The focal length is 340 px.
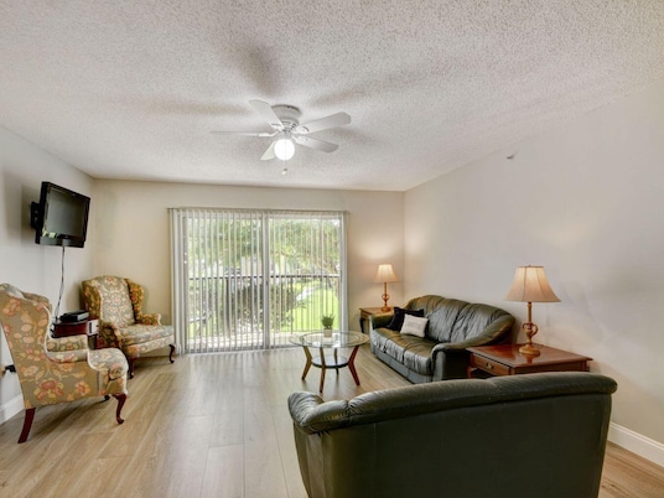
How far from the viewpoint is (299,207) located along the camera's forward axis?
5.32 metres

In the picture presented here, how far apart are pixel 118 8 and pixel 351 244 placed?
441 centimetres

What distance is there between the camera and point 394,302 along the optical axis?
5.75m

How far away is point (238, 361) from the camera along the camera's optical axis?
4.52 metres

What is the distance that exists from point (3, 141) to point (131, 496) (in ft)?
9.77

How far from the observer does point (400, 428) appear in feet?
4.03

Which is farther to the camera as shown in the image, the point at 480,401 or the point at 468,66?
the point at 468,66

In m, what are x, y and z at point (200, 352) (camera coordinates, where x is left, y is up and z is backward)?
(1.92, -1.50, -4.87)

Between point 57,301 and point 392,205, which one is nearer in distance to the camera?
point 57,301

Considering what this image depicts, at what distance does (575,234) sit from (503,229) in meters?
0.80

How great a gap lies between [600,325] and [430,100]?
2076 mm

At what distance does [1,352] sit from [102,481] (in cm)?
163

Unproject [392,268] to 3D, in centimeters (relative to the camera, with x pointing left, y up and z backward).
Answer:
(-93, -30, -531)

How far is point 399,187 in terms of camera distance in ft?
18.1

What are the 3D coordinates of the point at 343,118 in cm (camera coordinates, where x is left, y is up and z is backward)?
(-7, 87, -225)

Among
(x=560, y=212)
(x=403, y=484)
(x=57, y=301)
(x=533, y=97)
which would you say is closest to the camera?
(x=403, y=484)

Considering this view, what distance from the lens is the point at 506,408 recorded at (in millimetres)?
1325

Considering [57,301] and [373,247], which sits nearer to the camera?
[57,301]

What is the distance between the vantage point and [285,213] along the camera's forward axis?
5245 millimetres

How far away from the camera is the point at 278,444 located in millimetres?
2484

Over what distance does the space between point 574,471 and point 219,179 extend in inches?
178

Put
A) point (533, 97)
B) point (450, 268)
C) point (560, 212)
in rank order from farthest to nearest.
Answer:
1. point (450, 268)
2. point (560, 212)
3. point (533, 97)

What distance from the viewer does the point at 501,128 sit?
9.81ft
